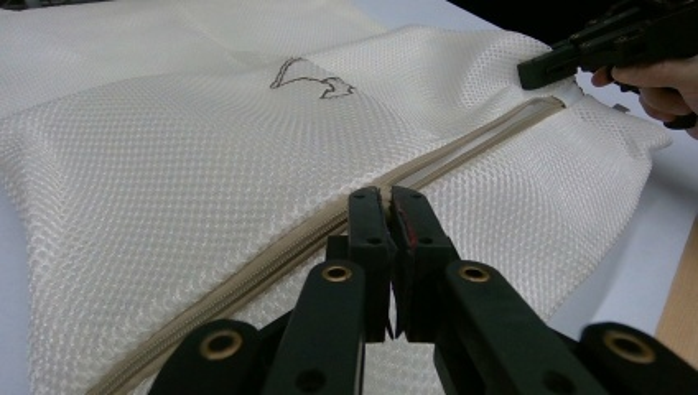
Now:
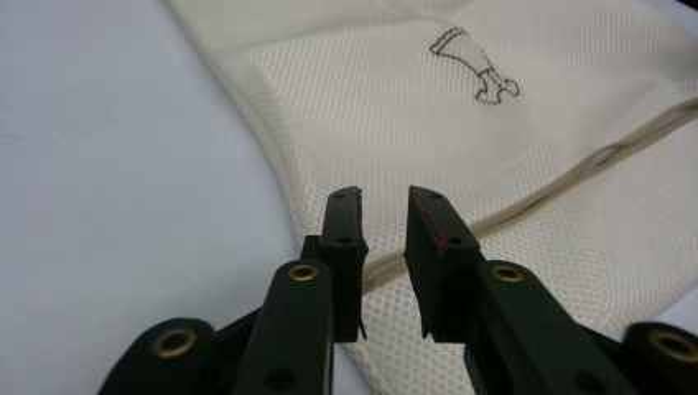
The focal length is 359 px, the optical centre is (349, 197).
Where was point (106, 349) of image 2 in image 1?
out of view
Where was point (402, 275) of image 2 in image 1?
hidden
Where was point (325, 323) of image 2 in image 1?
on the gripper
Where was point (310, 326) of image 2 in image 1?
on the gripper
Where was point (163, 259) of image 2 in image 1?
out of view
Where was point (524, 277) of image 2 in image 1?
on the gripper
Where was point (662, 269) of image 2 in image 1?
hidden
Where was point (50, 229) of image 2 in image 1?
out of view
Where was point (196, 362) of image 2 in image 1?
on the gripper
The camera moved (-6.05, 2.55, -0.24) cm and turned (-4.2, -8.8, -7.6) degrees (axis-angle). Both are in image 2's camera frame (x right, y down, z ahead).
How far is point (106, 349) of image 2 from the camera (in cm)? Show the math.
Same point in image 1: out of view, so can't triangulate
Depth by eye ≈ 14.6 cm
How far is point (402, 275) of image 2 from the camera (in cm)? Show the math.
Same point in image 1: hidden, so can't triangulate
Depth by eye ≈ 17.1 cm
